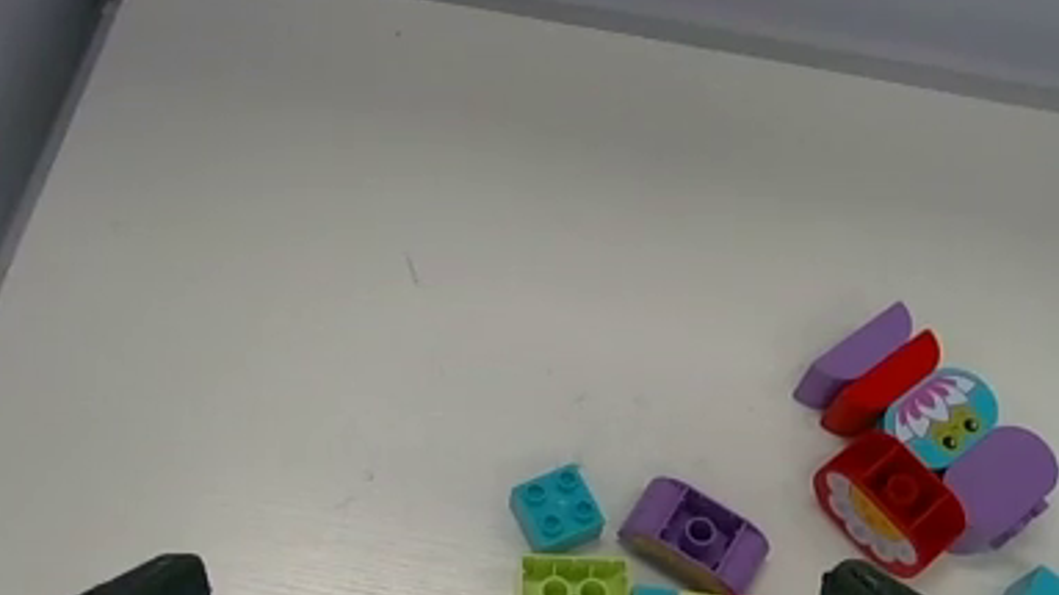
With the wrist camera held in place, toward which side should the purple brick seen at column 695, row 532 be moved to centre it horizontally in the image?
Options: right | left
left
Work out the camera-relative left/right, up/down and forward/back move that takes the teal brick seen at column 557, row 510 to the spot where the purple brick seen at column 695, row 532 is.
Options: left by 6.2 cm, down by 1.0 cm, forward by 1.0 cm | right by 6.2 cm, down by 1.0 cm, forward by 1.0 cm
right by 6.2 cm, down by 1.0 cm, forward by 1.0 cm
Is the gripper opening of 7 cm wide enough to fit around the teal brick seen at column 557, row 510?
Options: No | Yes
Yes
